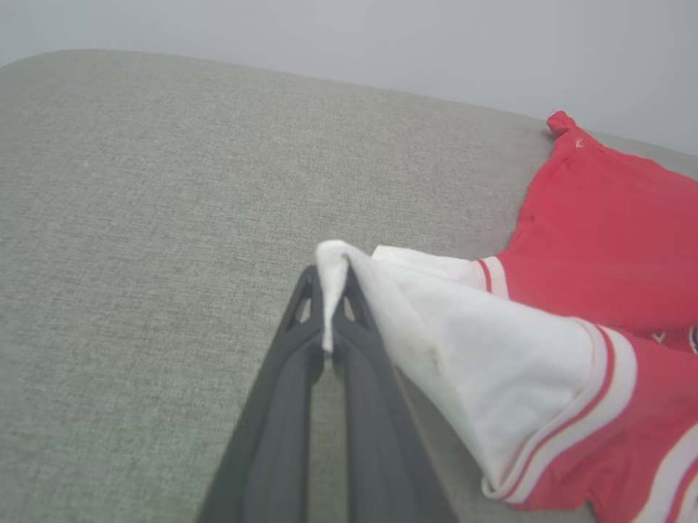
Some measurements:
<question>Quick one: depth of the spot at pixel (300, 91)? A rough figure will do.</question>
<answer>343mm</answer>
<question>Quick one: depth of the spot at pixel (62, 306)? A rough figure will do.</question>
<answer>151mm</answer>
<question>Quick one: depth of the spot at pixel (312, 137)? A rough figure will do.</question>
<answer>276mm</answer>
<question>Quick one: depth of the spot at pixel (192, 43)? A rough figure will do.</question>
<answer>529mm</answer>
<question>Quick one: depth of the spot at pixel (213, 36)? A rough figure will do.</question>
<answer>522mm</answer>
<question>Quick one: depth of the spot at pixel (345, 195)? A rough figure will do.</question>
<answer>230mm</answer>
